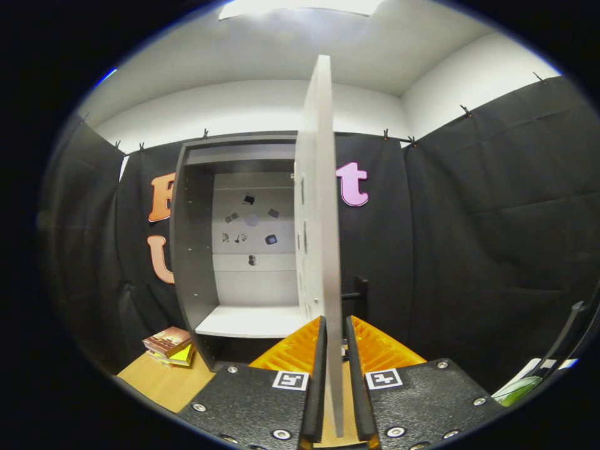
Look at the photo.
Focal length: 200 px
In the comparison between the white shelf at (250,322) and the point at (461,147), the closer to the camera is the white shelf at (250,322).
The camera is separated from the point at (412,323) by 929 mm.
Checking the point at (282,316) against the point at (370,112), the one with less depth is the point at (282,316).
